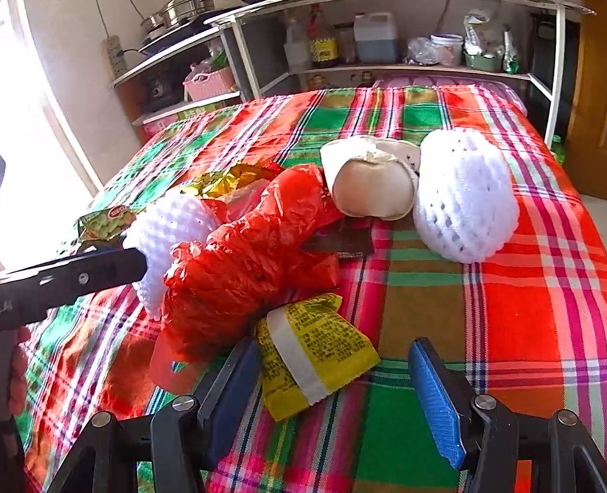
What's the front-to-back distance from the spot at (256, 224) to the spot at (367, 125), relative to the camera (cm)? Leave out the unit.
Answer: 15.9
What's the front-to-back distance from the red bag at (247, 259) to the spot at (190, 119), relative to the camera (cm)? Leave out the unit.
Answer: 34.4
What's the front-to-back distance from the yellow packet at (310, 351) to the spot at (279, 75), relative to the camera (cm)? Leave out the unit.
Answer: 96.6
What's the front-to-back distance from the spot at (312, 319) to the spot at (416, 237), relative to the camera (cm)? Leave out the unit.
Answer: 4.7
